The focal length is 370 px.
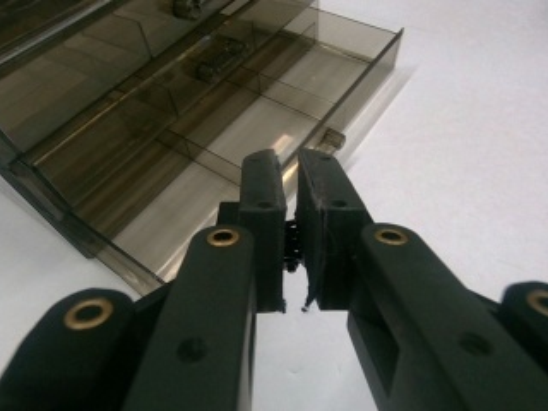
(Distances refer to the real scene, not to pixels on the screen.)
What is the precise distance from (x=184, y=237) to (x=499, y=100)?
218mm

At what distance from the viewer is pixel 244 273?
6.8cm

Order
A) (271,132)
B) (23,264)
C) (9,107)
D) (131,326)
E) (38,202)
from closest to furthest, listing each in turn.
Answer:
(131,326)
(9,107)
(38,202)
(23,264)
(271,132)

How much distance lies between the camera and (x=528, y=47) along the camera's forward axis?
27.6 cm

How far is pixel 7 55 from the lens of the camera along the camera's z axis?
0.406 ft

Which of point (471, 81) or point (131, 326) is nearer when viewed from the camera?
point (131, 326)

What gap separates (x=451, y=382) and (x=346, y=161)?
182mm

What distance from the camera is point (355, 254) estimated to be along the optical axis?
83 millimetres

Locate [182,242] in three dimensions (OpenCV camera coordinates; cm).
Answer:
(-4.9, 2.0, 19.7)

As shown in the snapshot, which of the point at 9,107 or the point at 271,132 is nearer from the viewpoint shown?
the point at 9,107

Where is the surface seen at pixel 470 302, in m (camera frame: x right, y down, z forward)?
(0.032, 0.016, 0.061)

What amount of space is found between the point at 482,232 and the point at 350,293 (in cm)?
13.3

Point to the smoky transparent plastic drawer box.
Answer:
[163, 112]

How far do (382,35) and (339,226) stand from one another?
0.696 feet

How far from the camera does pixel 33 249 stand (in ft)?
0.654

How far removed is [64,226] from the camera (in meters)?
0.170

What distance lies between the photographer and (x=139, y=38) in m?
0.162

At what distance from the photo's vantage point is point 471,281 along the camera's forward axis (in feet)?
0.574
